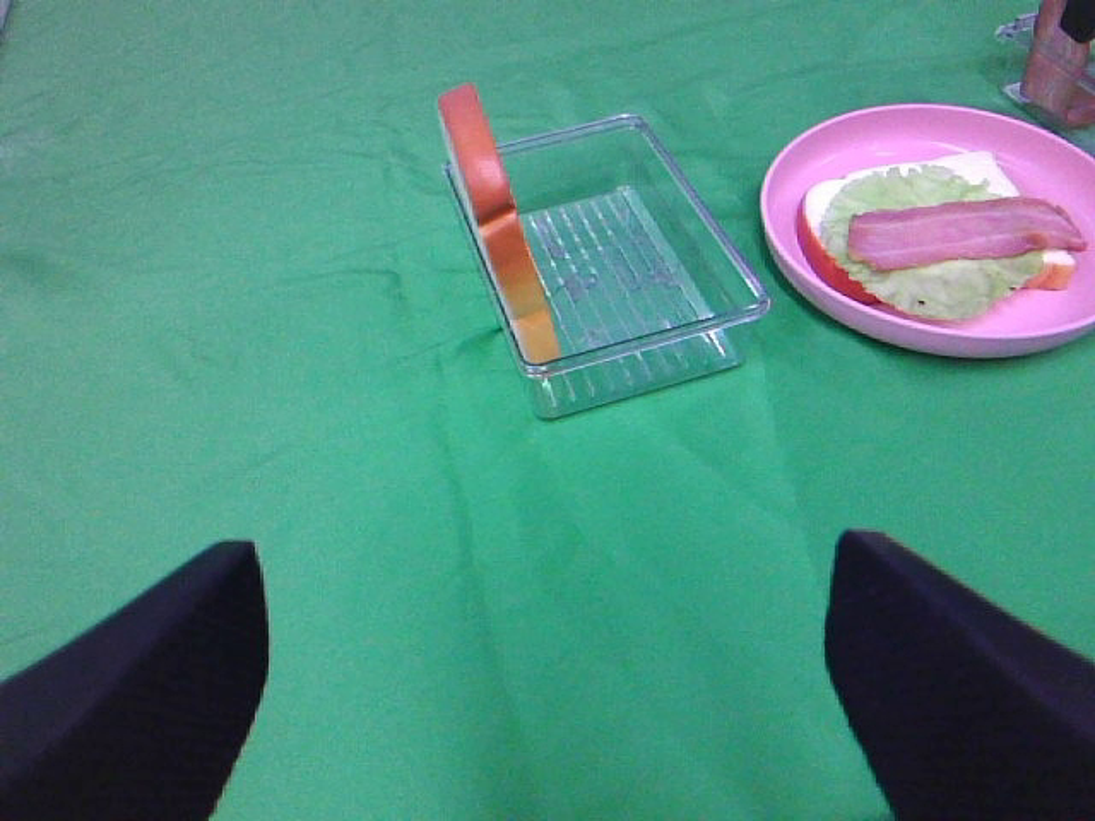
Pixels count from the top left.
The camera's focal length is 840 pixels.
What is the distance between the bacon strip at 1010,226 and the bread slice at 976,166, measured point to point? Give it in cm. Just about 7.8 cm.
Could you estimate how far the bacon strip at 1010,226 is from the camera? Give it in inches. Approximately 18.6 in.
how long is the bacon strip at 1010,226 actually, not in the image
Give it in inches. 5.1 in, roughly.
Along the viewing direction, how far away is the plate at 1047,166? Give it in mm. Close to 533 mm.
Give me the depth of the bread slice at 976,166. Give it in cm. Looks like 53.3 cm.
